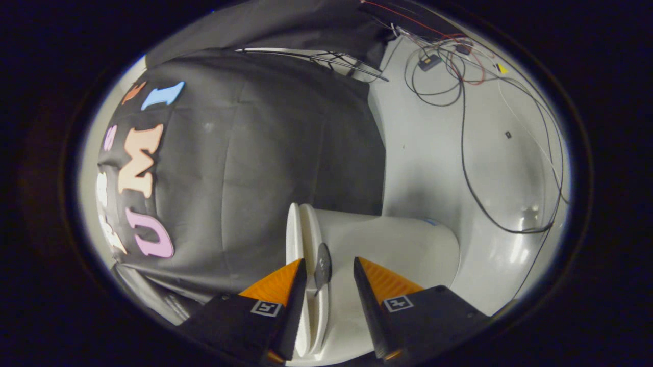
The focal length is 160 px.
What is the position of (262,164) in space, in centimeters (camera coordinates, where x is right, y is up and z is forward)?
(-22.6, 8.2, 50.9)

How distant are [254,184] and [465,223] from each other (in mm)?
609

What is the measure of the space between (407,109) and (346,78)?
402mm

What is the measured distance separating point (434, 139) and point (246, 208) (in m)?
0.649

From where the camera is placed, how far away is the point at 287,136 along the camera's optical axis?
52.4cm

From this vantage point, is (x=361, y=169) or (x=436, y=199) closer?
(x=436, y=199)

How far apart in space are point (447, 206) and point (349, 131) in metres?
0.456

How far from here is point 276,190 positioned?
1.733 ft

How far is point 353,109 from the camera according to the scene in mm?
617

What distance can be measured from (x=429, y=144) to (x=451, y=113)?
13.6cm

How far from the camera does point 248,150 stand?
49.2cm

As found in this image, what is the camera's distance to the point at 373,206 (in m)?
0.615

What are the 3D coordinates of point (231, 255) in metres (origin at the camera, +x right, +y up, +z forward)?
(-0.391, -0.313, 0.503)

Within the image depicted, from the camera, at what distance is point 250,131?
1.596 ft

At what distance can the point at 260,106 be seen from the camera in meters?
0.485

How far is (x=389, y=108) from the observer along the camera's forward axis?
0.595 meters

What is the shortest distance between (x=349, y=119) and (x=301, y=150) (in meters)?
0.248

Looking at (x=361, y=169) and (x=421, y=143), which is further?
(x=361, y=169)

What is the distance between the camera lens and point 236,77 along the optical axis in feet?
1.430

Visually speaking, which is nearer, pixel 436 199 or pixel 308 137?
pixel 436 199

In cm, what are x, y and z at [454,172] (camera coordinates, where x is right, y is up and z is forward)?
(29.9, 3.9, 31.3)
